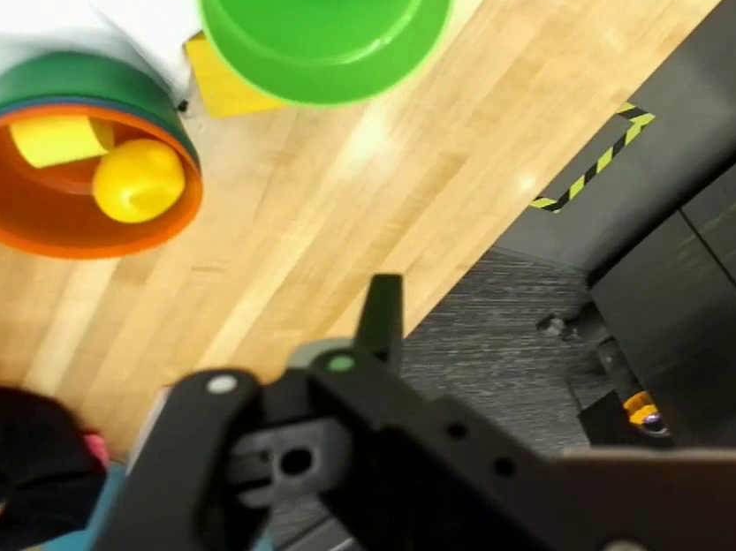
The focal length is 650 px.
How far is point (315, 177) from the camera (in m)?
0.50
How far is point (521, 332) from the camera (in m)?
3.05
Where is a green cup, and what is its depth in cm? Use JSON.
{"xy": [328, 7], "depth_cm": 28.4}
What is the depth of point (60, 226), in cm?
39.8
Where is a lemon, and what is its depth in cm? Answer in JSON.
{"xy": [138, 180], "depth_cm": 36.8}
